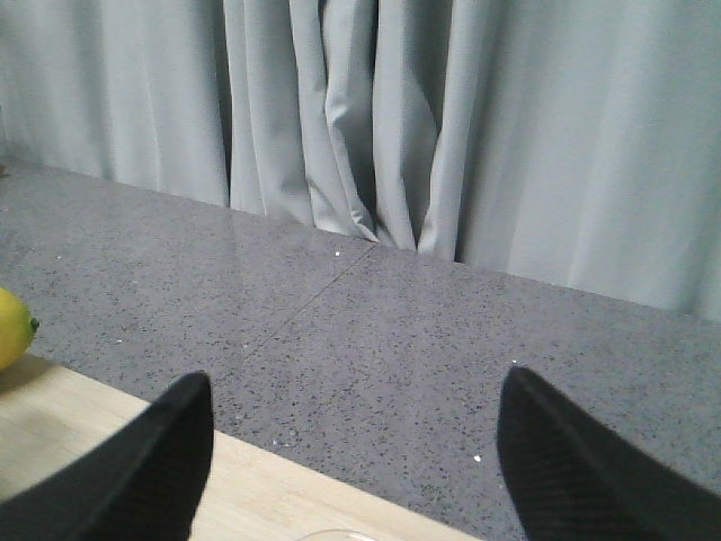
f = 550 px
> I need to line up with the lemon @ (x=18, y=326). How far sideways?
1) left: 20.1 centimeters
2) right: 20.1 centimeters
1
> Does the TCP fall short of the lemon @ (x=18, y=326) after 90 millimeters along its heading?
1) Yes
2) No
1
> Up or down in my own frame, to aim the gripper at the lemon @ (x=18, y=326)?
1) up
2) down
2
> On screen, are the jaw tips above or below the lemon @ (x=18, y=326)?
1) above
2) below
2
